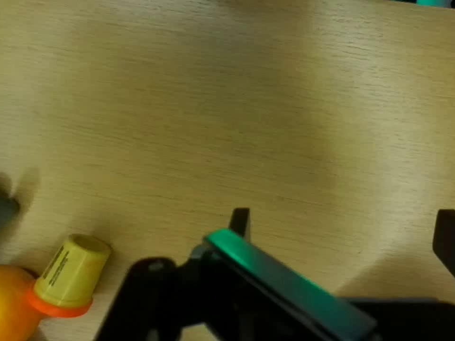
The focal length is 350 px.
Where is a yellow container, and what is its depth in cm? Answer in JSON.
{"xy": [60, 292], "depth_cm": 27.8}
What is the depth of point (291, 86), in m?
0.298
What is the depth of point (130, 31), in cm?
30.2
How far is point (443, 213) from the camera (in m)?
0.155
